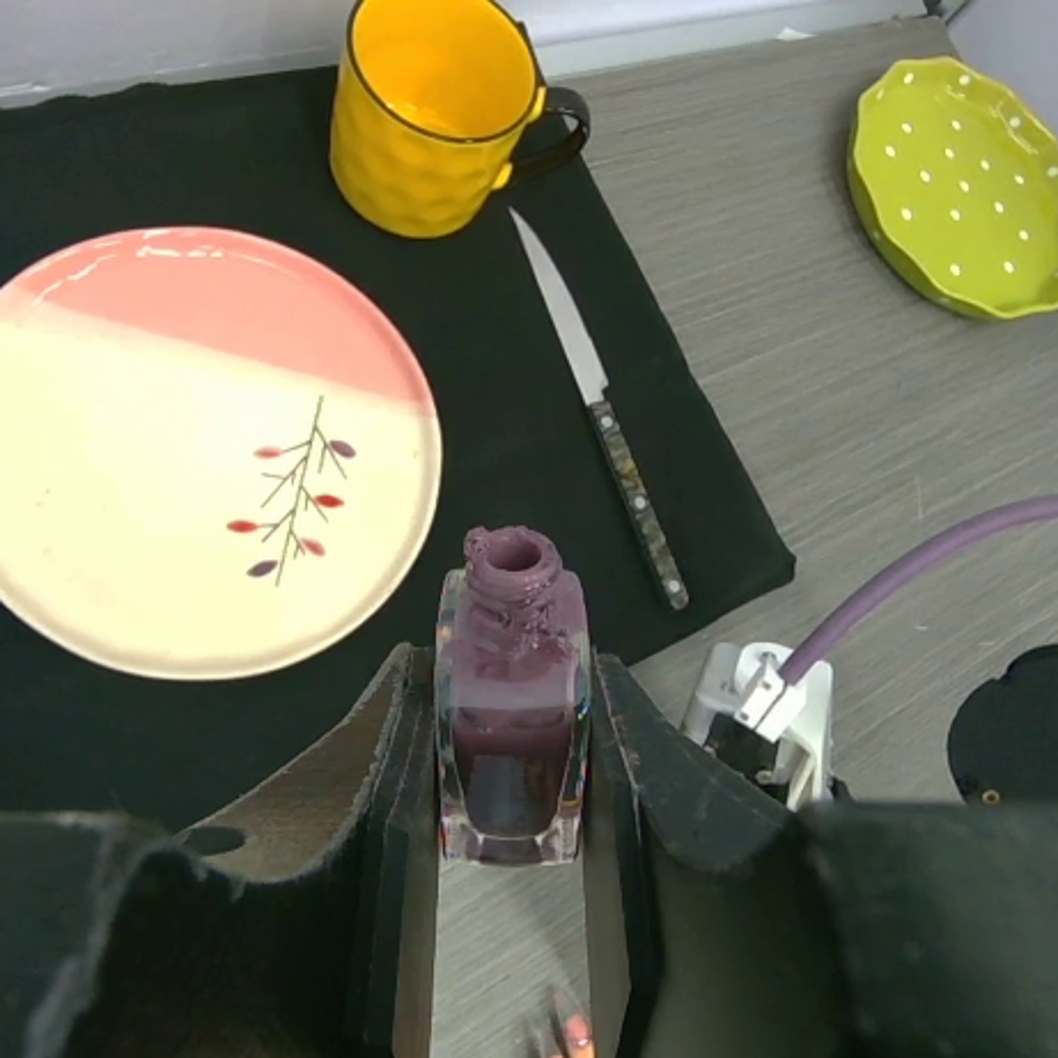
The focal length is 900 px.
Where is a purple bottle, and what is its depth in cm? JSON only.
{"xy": [510, 625], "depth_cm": 11.6}
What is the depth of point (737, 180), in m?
0.556
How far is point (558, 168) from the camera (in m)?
0.470
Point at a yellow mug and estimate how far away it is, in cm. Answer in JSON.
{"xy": [439, 97], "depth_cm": 45.5}
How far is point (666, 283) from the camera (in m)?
0.519
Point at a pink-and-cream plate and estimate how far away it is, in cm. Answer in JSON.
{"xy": [189, 434], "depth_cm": 39.8}
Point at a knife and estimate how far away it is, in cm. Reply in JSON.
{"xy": [577, 338], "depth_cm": 48.1}
